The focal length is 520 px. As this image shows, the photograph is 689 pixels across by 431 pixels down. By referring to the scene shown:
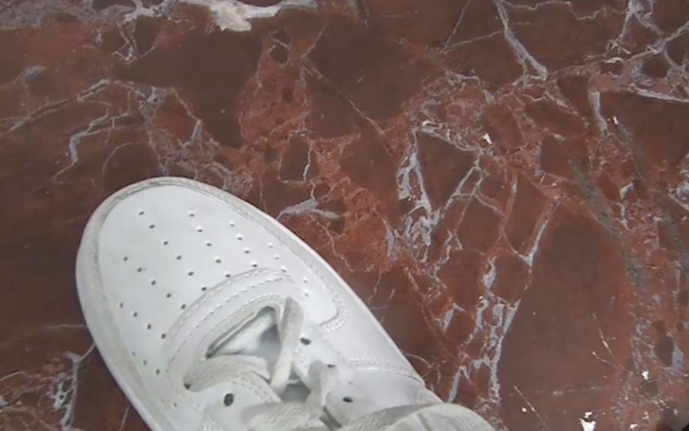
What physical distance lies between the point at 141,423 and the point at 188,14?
0.679 ft

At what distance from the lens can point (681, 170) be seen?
352 millimetres

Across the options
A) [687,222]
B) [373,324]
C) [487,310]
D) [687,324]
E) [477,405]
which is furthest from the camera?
[687,222]

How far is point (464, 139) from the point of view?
32.0 cm

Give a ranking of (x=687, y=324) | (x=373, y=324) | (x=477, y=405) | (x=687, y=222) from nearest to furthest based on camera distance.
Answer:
1. (x=373, y=324)
2. (x=477, y=405)
3. (x=687, y=324)
4. (x=687, y=222)

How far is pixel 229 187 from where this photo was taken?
275 millimetres

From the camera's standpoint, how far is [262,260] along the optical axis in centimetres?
20.3

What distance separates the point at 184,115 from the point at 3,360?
0.136 m

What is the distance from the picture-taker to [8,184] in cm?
25.2

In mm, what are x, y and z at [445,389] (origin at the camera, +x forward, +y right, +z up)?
(261, 52, -83)

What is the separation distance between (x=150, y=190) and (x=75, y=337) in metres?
0.076

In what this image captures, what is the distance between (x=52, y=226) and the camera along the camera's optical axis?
24.9 centimetres

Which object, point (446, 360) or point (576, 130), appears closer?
point (446, 360)

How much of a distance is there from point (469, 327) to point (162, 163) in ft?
0.586

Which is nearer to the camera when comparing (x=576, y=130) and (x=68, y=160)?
(x=68, y=160)

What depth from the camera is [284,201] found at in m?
0.279

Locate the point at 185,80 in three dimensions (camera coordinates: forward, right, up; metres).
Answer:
(0.292, -0.085, 0.068)

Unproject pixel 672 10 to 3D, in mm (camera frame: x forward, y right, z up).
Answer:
(409, 259, 150)

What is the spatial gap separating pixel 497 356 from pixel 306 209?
12.6 cm

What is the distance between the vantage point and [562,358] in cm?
28.1

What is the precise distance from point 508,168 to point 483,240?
5.1cm

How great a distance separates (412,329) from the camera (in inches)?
10.58

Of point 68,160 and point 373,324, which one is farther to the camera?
point 68,160
